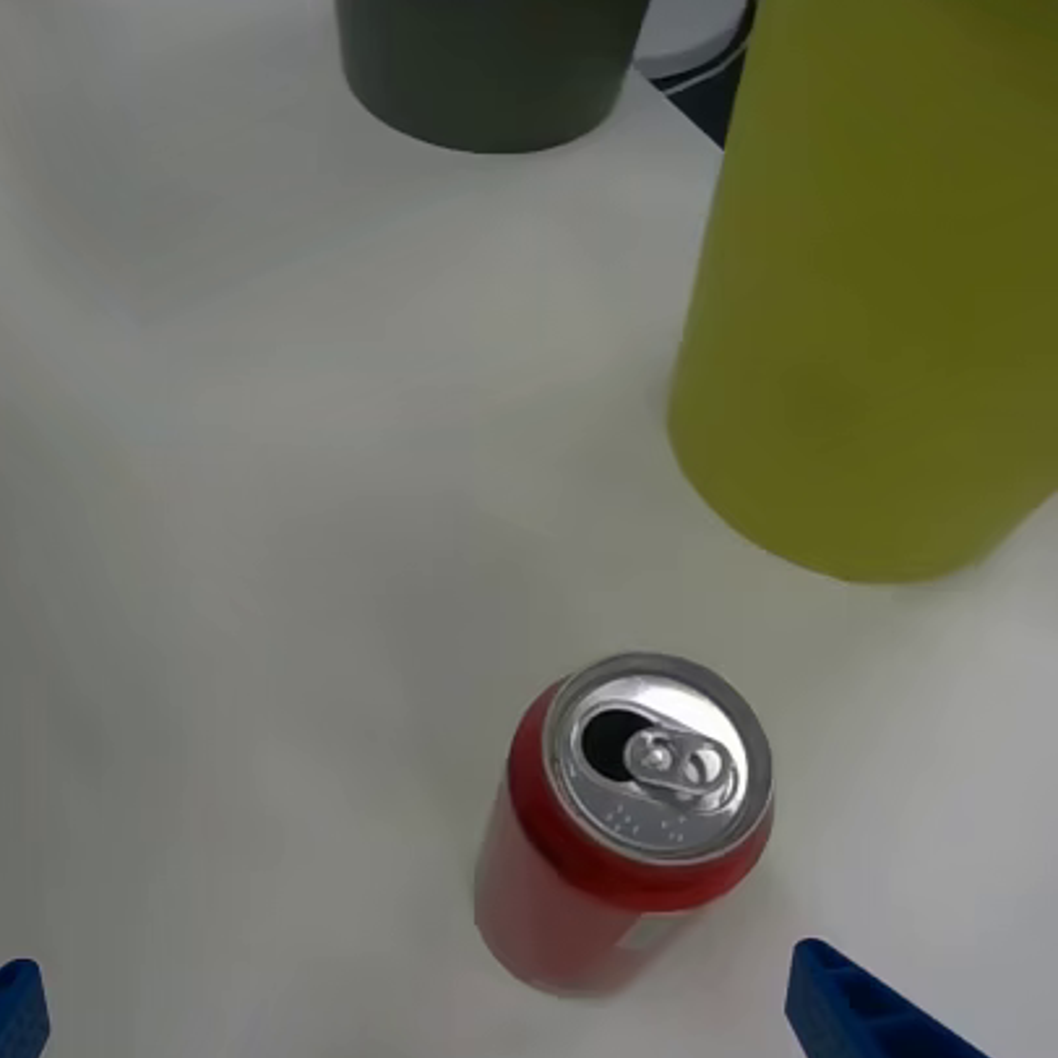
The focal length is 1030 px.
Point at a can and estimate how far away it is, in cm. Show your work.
Location: (608, 811)
Edges: (524, 720), (693, 912)
Span in the image = √((693 - 524)² + (912 - 720)²) = 256 px
Physical span ≈ 5.8 cm
Distance = focal length · physical span / span in the image = 1030 · 5.8 / 256 = 23.3 cm
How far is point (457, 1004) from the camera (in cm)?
32.5
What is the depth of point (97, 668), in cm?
37.2
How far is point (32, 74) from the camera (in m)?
0.55
